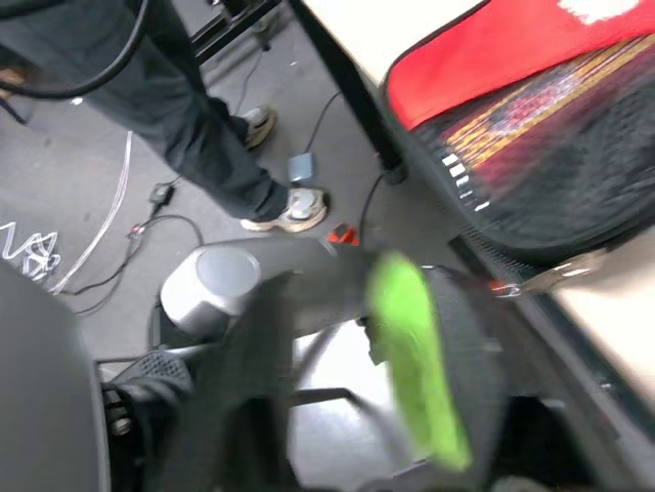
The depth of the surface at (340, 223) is 1130 millimetres.
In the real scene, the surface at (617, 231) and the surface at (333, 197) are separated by 1043 millimetres, point to point.
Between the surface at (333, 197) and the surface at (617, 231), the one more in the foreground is the surface at (617, 231).
